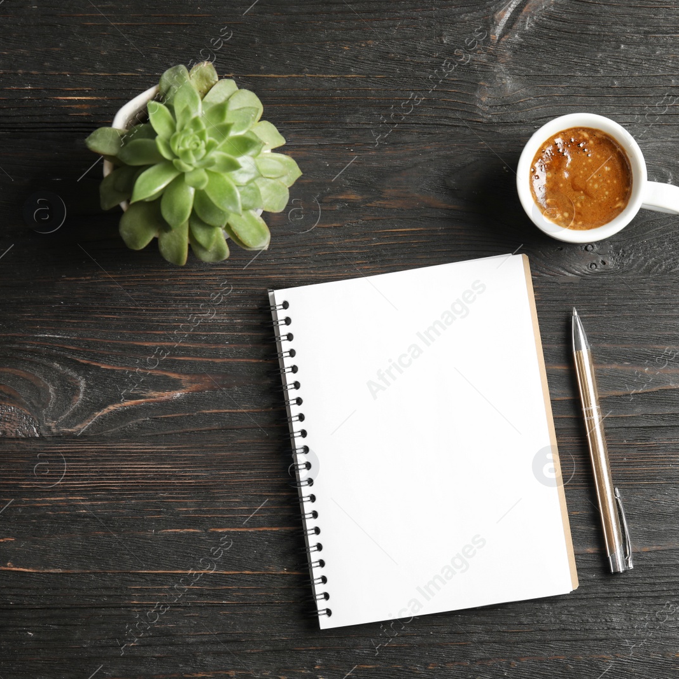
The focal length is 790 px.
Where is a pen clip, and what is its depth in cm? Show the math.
Pixel: (623, 529)
Edge pixels: (616, 487), (629, 568)
Size in pixels = √((629 - 616)² + (568 - 487)²) = 82 px
Actual size ≈ 4.4 cm
Depth = focal length × actual size / size in pixels = 790 × 4.4 / 82 = 42.4 cm
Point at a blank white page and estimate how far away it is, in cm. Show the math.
Pixel: (426, 442)
Edge pixels: (404, 271), (450, 610)
Size in pixels = √((450 - 404)² + (610 - 271)²) = 342 px
Actual size ≈ 18.3 cm
Depth = focal length × actual size / size in pixels = 790 × 18.3 / 342 = 42.3 cm
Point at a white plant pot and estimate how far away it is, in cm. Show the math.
Pixel: (128, 121)
Edge pixels: (122, 210), (141, 91)
Size in pixels = √((141 - 122)² + (210 - 91)²) = 121 px
Actual size ≈ 5.7 cm
Depth = focal length × actual size / size in pixels = 790 × 5.7 / 121 = 37.2 cm
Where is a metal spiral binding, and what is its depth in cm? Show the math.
Pixel: (298, 450)
Edge pixels: (277, 303), (322, 615)
Size in pixels = √((322 - 277)² + (615 - 303)²) = 315 px
Actual size ≈ 16.8 cm
Depth = focal length × actual size / size in pixels = 790 × 16.8 / 315 = 42.1 cm
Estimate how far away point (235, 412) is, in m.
0.425
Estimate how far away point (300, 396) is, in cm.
42.2
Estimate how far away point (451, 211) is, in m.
0.427
